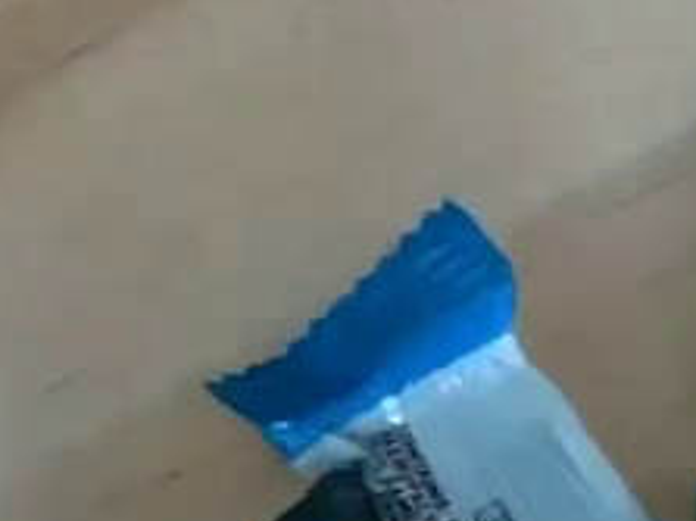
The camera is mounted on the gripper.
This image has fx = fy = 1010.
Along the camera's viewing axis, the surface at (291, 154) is 10.6 cm out.
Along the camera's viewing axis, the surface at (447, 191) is 10.5 cm out.
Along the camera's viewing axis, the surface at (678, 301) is 10.5 cm out.
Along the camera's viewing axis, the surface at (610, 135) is 10.4 cm out.
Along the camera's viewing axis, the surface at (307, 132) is 10.6 cm out.
